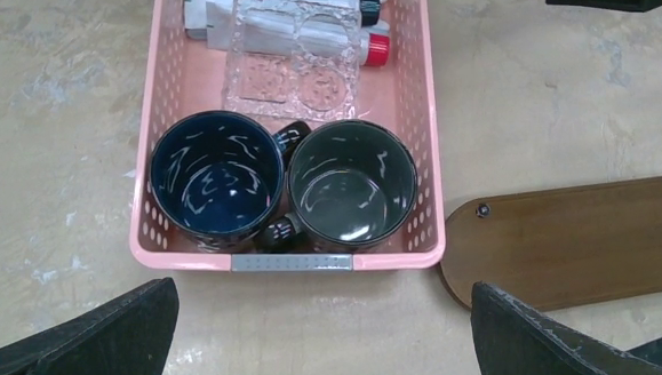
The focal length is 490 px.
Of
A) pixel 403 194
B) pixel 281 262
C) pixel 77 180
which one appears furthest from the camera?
pixel 77 180

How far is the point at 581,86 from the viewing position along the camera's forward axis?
0.492 m

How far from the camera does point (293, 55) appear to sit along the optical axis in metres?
0.421

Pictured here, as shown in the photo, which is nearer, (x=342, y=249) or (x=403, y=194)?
(x=342, y=249)

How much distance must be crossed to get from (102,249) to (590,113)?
1.526ft

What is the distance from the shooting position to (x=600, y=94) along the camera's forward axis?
49.2 centimetres

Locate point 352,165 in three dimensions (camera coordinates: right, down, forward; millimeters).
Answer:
(18, -18, 404)

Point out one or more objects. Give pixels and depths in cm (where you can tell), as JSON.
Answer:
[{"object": "dark-brown oblong tray", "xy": [599, 237], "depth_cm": 41.3}, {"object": "clear textured holder", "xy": [296, 65]}]

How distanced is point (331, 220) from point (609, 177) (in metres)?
0.277

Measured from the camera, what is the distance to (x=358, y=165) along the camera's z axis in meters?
0.401

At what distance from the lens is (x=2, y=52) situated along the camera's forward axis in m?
0.442

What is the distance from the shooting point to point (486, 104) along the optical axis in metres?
0.474

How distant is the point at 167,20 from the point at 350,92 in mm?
152

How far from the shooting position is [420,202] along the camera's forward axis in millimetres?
370

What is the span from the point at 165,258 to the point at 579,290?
325mm

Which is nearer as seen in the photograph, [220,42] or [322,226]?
[322,226]

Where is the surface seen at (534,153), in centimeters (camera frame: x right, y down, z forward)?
(19.3, -3.2, 46.2)

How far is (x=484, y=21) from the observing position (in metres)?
0.505
